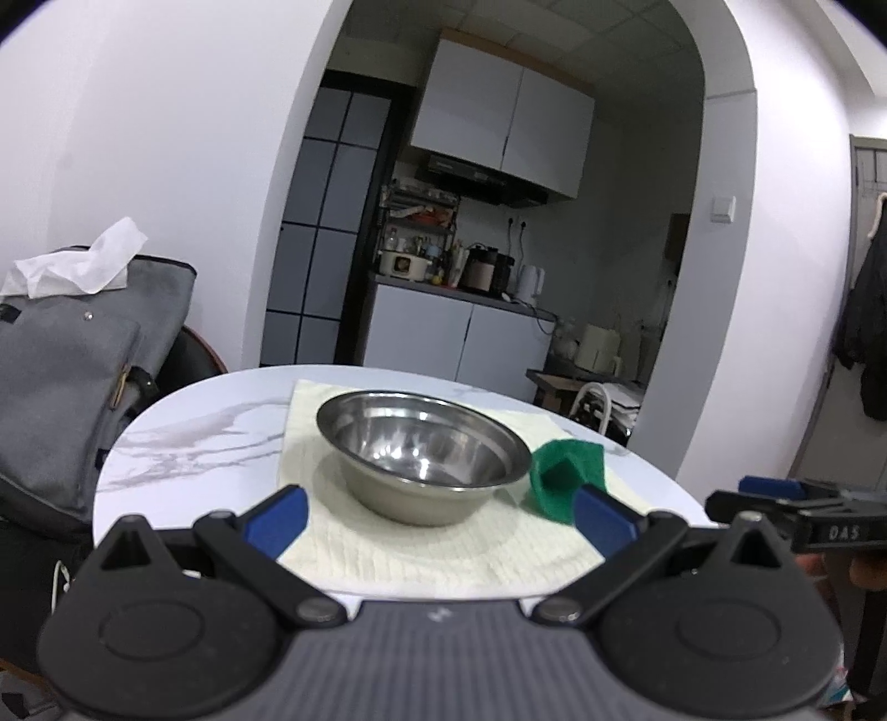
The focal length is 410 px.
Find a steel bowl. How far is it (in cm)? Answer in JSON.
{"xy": [420, 459], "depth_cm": 33.0}
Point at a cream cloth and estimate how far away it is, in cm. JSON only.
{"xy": [506, 552], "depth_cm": 24.8}
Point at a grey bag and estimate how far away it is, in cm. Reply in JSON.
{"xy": [93, 381], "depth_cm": 38.3}
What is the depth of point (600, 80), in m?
1.701
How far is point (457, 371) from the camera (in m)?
2.051
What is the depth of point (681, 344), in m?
1.076
